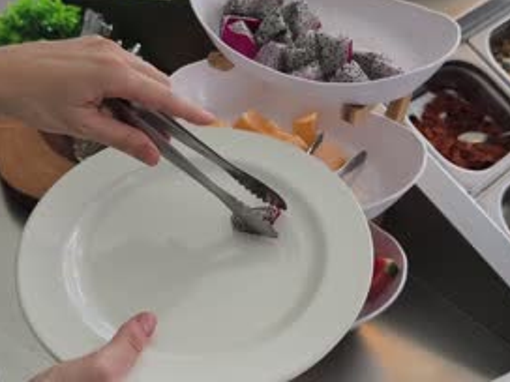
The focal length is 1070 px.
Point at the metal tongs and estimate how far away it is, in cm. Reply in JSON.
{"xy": [177, 158], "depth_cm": 82.0}
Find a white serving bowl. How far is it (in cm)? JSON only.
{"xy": [336, 17], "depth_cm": 102.1}
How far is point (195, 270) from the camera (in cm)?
83.7
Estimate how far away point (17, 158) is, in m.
1.03
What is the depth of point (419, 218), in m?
1.00
